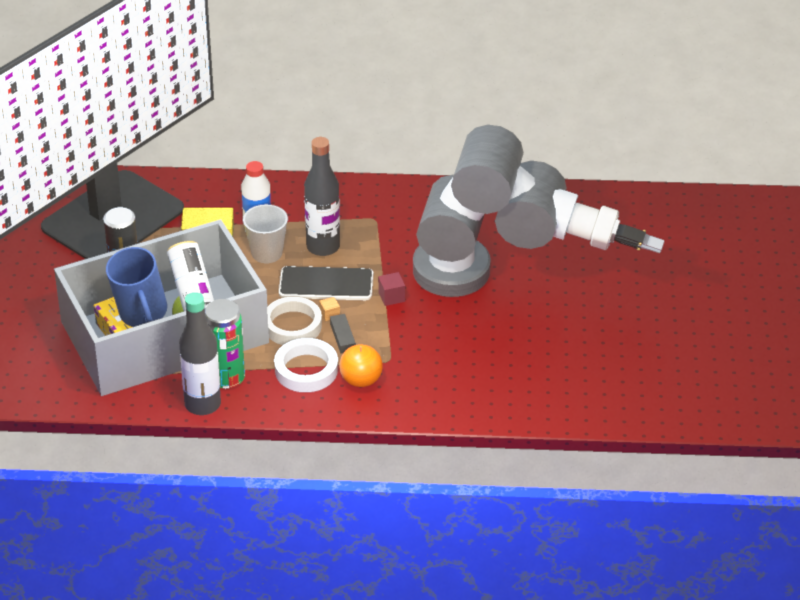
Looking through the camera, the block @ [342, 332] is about 387 cm away.
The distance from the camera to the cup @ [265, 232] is 397 cm.
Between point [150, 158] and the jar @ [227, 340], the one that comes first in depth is the jar @ [227, 340].
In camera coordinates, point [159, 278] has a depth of 379 cm.
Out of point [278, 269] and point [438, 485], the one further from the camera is point [278, 269].
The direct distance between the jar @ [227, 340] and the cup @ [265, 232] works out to 31 cm.
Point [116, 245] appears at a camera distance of 392 cm.
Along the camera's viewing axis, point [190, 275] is 380 cm out.
